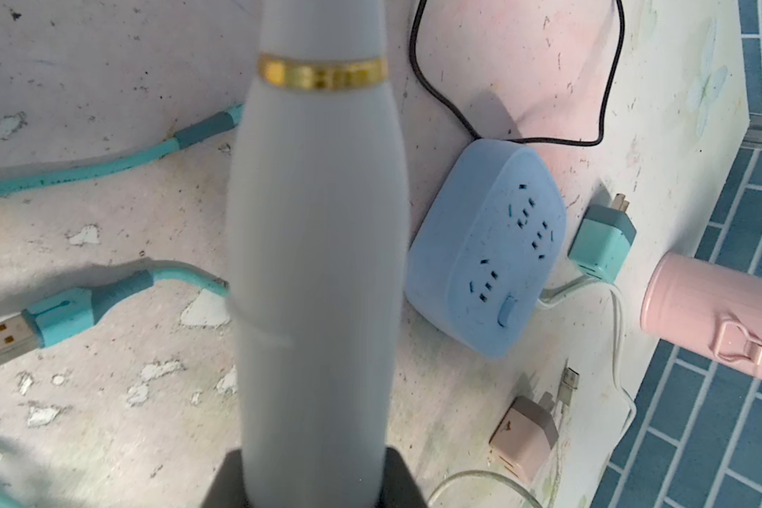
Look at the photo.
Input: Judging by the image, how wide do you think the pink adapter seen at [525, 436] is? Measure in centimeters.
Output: My estimate is 4.4 centimeters.
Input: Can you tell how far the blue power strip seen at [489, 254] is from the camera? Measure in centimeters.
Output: I'd say 23.9 centimeters.
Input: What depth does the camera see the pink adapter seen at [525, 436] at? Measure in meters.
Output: It's roughly 0.347 meters from the lens.
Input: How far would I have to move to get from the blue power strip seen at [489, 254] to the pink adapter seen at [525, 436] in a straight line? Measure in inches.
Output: Just about 7.4 inches.
